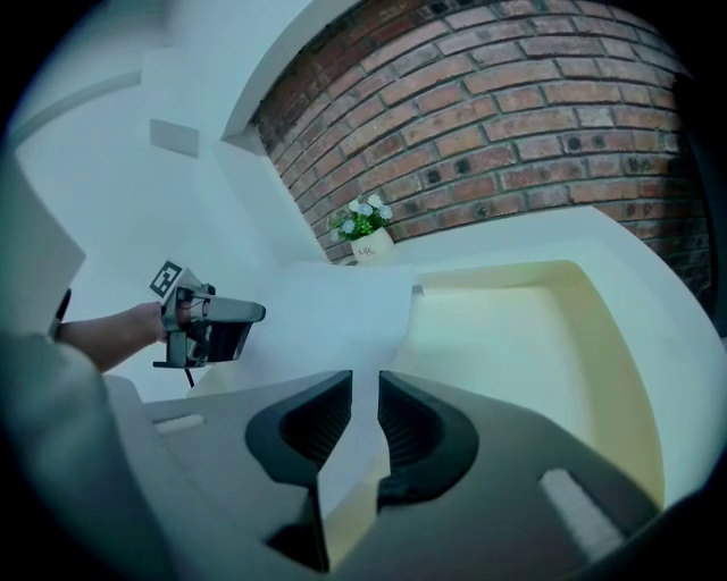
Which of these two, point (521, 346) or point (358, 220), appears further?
point (358, 220)

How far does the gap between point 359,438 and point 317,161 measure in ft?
2.226

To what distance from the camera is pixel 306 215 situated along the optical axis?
643 mm

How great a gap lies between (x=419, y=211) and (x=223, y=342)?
1.728ft

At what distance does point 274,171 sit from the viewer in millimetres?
560

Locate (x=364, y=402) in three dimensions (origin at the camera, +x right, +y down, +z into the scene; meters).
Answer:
(-0.005, 0.121, 0.163)

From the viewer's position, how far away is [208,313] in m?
0.174

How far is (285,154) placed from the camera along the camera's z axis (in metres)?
0.503

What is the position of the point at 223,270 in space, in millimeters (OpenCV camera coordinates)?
(-503, -62, 490)

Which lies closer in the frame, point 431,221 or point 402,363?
point 402,363

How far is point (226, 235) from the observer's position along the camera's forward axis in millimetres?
486

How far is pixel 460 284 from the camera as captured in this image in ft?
0.713

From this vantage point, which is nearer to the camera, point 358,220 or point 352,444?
point 352,444

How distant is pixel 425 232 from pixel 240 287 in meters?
0.647

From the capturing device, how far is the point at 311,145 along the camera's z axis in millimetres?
448

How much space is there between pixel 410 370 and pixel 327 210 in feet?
1.934

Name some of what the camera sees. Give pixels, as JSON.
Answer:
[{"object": "paper", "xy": [329, 318]}, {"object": "tray", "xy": [534, 340]}]

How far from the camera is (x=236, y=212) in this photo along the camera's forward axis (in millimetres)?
490
